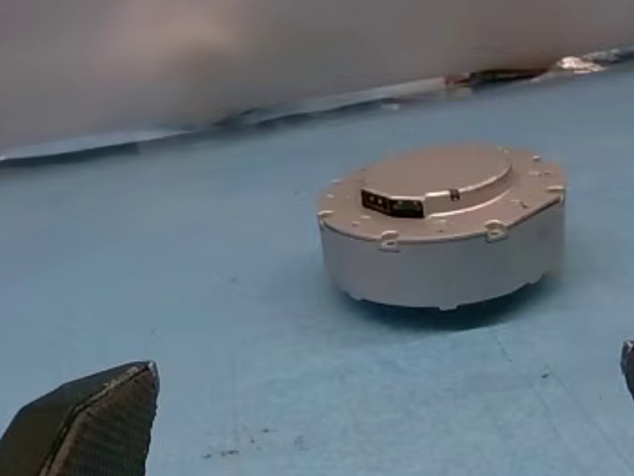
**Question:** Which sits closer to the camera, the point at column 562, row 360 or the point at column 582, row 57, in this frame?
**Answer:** the point at column 562, row 360

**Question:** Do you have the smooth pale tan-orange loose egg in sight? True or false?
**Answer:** false

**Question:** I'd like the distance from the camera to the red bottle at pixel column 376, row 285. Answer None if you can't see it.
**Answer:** None

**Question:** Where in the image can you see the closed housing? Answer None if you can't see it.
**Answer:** column 442, row 260

